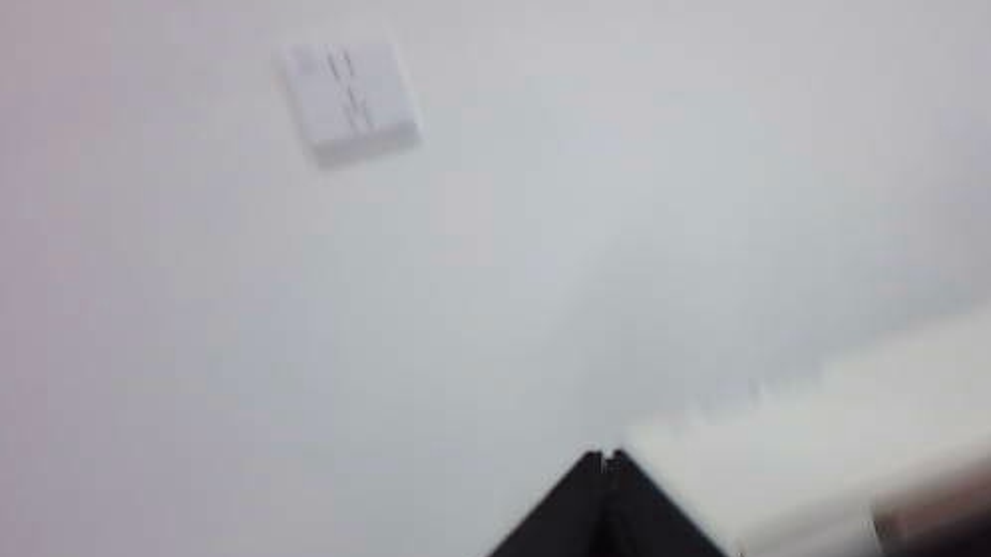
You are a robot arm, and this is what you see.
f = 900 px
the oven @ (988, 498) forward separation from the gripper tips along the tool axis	323 millimeters
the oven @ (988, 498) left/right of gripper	right
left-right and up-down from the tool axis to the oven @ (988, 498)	209 millimeters right and 205 millimeters down
